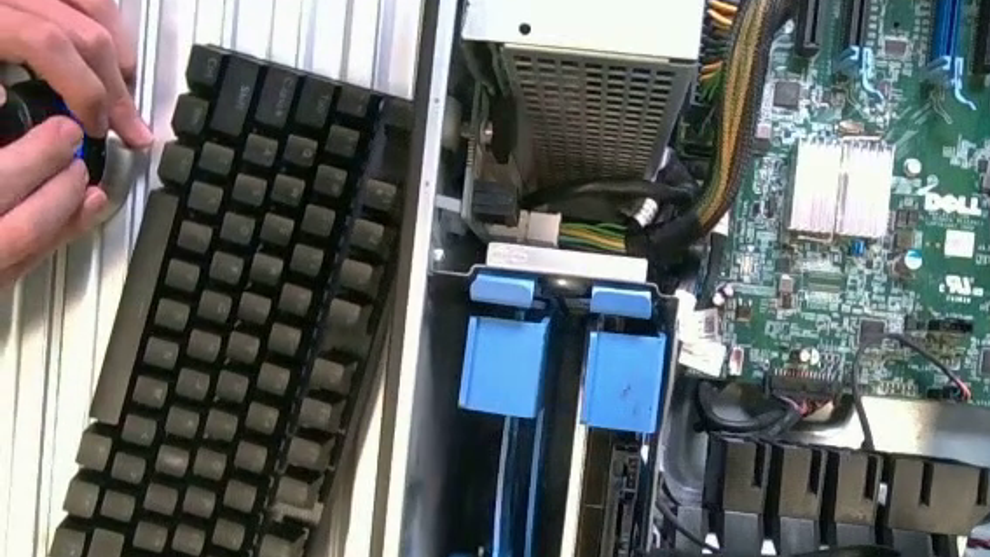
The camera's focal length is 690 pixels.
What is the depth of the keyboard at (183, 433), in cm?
33.7
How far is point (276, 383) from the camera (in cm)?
32.3
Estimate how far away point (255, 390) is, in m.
0.33
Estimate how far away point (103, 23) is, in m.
0.33
